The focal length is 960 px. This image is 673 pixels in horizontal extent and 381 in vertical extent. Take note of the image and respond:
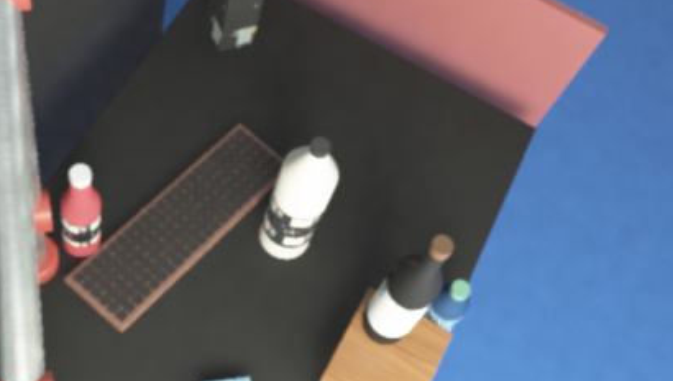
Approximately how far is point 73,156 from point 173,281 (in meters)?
0.29

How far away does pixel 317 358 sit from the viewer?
62.83 inches

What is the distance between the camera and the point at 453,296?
5.038 feet

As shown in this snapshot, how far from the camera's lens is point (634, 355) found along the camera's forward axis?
263.4 centimetres

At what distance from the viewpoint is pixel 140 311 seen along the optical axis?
5.091 ft

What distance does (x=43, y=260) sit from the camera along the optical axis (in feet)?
5.01

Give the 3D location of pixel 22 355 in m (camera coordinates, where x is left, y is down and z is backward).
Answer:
(0.352, 0.185, -1.066)

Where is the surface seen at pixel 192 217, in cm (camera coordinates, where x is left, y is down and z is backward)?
(24.8, 4.7, -164.9)

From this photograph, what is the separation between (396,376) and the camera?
1.52 m

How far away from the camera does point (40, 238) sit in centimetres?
145.6

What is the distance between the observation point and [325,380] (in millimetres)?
1492

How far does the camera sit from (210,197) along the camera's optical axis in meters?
1.67

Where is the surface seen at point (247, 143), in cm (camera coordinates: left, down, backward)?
(16.3, -8.5, -174.5)
